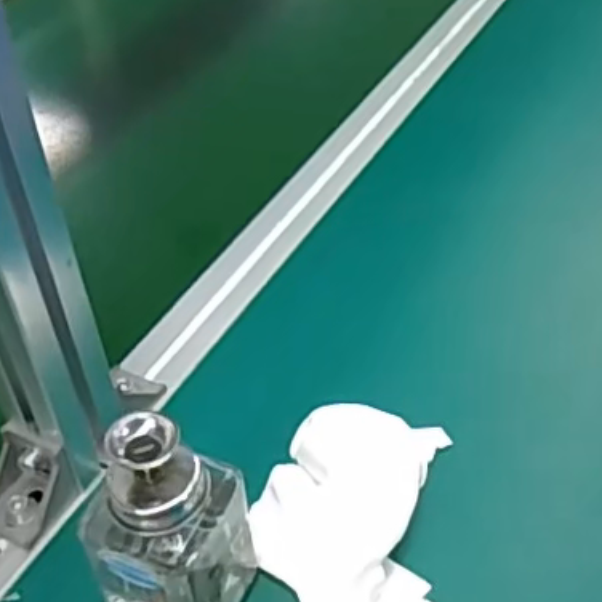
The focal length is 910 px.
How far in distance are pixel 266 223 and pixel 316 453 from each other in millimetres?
227

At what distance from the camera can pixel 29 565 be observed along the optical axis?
435 millimetres

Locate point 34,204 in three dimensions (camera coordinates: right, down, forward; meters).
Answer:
(-0.106, -0.038, 0.369)

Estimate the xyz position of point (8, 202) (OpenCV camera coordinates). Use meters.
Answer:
(-0.113, -0.038, 0.357)

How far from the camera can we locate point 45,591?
1.395ft

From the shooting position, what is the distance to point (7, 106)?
343 mm

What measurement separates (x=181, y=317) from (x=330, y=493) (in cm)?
18.5

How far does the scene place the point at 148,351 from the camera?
535mm

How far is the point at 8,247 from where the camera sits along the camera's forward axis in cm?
36.6

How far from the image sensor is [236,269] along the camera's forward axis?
1.925 ft

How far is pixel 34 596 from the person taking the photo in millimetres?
424

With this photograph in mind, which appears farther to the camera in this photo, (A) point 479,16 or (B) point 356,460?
(A) point 479,16

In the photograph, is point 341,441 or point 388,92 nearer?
point 341,441

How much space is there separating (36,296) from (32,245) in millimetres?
23

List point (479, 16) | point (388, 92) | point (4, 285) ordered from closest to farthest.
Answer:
1. point (4, 285)
2. point (388, 92)
3. point (479, 16)

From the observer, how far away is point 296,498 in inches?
16.64

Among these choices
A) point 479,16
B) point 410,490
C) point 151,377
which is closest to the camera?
point 410,490

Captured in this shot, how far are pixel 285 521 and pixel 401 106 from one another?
0.403 m

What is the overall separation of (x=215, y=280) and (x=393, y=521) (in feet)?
0.754

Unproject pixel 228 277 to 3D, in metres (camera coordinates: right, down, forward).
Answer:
(-0.046, -0.014, 0.582)

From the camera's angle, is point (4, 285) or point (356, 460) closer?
point (4, 285)

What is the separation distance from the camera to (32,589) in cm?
42.6
